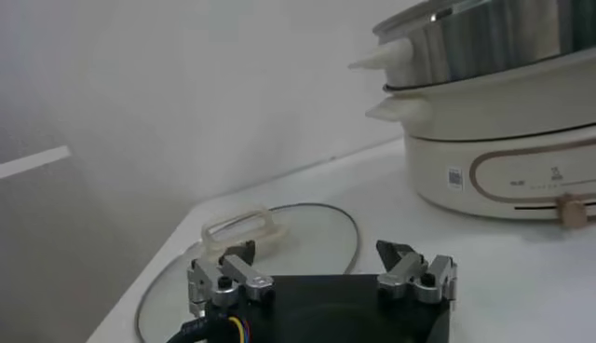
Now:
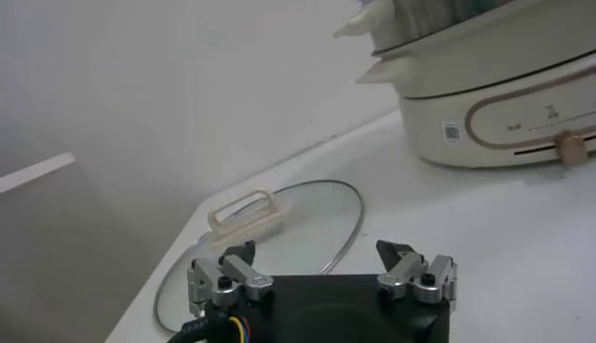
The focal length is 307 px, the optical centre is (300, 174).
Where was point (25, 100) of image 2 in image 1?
[28, 86]
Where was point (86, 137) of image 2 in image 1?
[84, 130]
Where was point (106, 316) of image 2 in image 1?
[79, 314]
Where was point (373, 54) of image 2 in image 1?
[385, 89]
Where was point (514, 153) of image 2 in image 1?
[515, 207]
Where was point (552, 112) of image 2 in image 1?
[556, 174]
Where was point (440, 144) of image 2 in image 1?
[443, 187]
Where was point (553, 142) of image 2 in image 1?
[555, 202]
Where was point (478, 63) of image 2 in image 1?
[489, 117]
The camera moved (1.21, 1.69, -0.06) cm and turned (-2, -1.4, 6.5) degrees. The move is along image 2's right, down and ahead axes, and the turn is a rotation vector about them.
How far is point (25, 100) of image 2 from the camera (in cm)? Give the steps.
In image 1: (28, 86)
Lens distortion: small
With the camera's turn undone = (28, 86) rotated by (2, 1.4, -6.5) degrees = (30, 107)
Shift in y = 107 − 100 = 7 px, too small to triangulate
Estimated depth ≈ 64.8 cm
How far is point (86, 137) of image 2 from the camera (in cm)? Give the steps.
In image 1: (84, 130)
Lens distortion: small
With the camera's turn undone = (84, 130) rotated by (2, 1.4, -6.5) degrees = (90, 144)
Shift in y = 144 − 137 = 7 px, too small to triangulate
Estimated depth ≈ 68.2 cm
